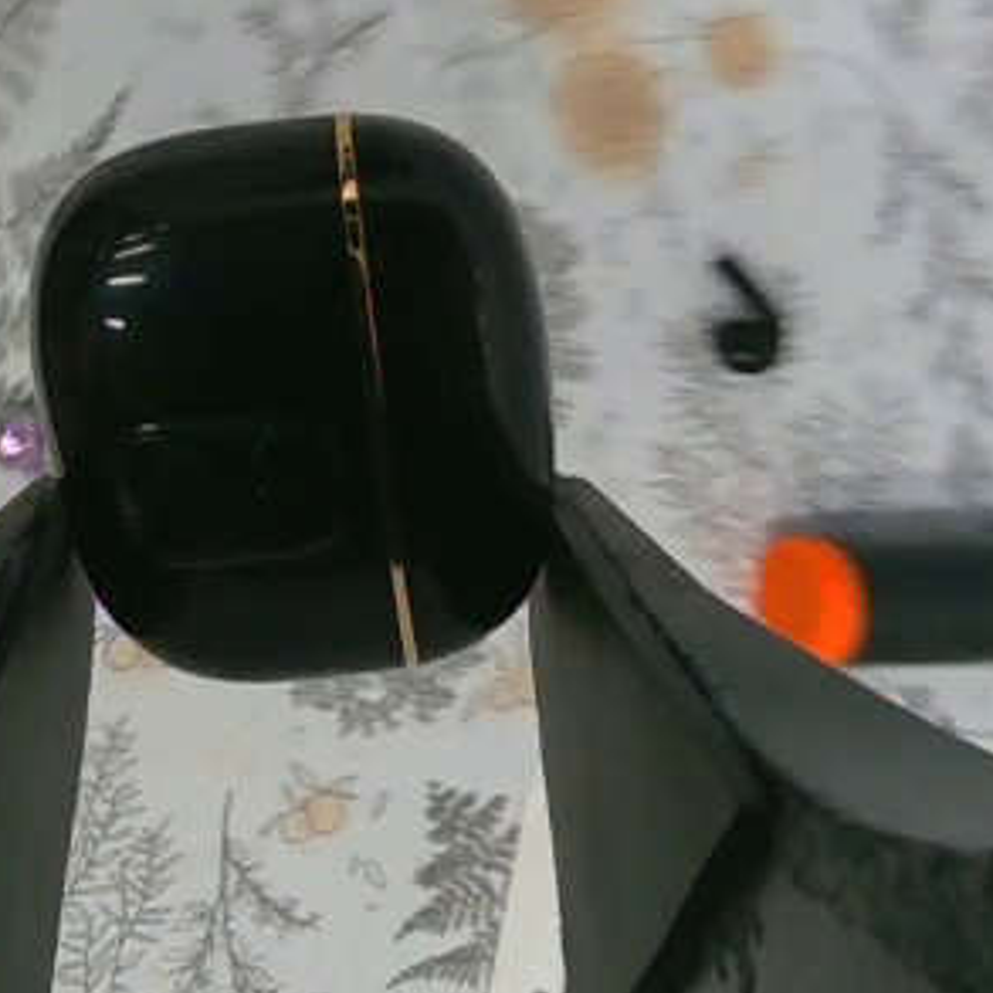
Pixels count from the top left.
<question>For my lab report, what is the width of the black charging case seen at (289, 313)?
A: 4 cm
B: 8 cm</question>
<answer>A</answer>
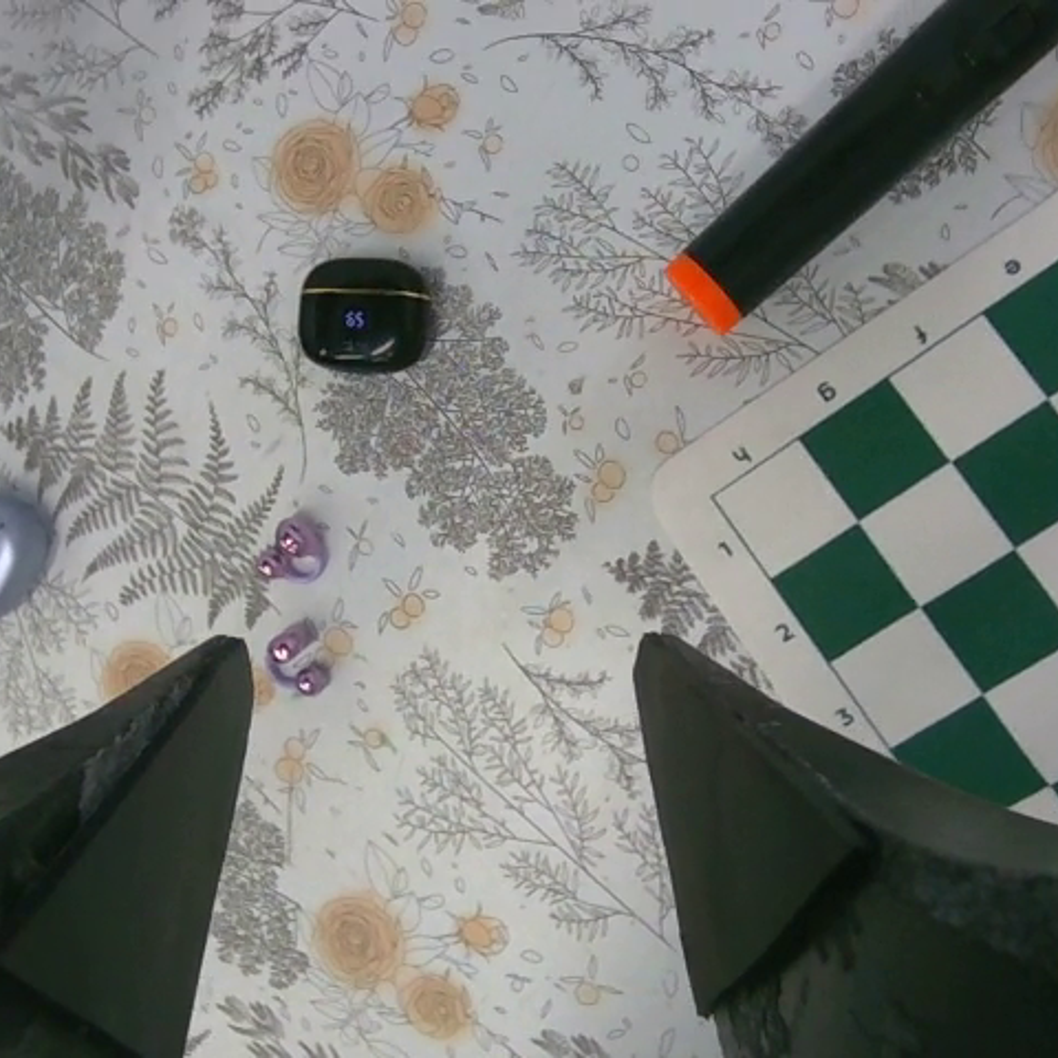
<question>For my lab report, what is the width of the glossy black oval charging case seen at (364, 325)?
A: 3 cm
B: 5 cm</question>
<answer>B</answer>
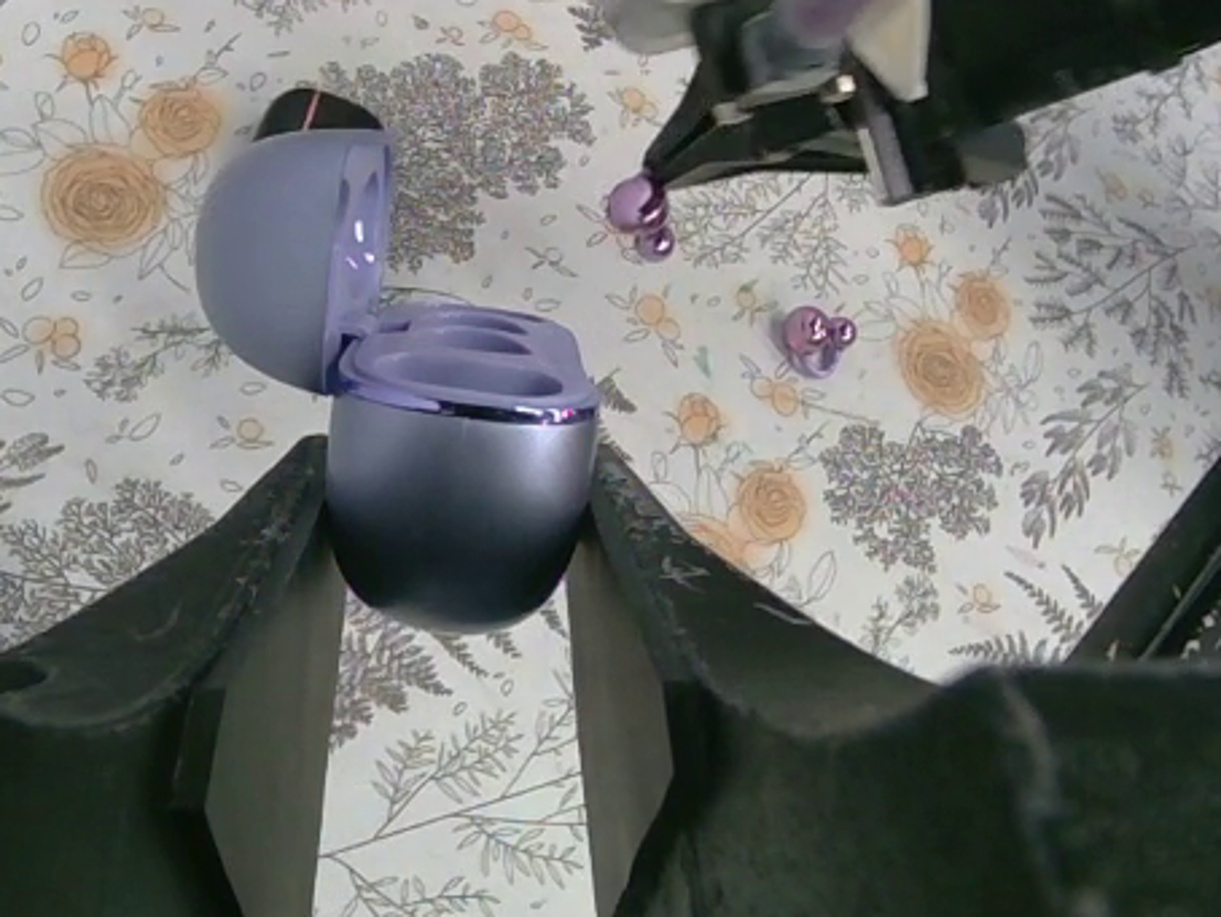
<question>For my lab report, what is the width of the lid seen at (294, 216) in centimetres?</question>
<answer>2 cm</answer>
